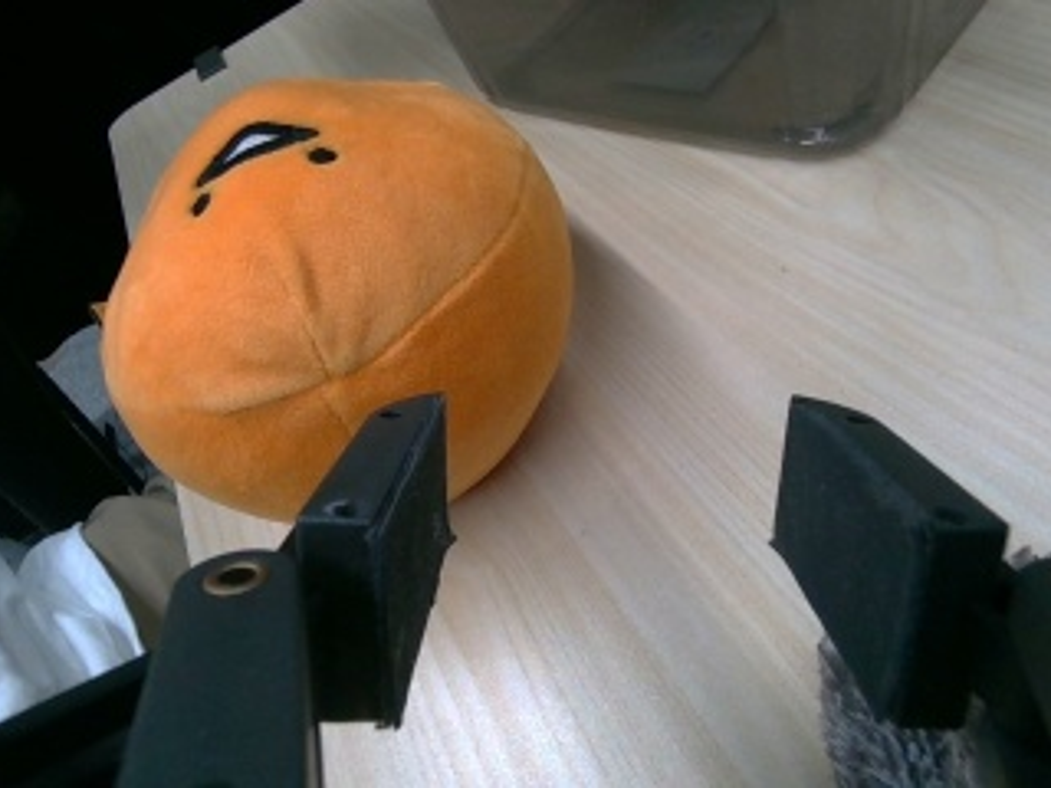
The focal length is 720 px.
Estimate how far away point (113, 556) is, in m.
0.356
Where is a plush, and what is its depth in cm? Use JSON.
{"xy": [343, 280], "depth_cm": 14.2}
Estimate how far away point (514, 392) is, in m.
0.168
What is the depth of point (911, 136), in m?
0.234
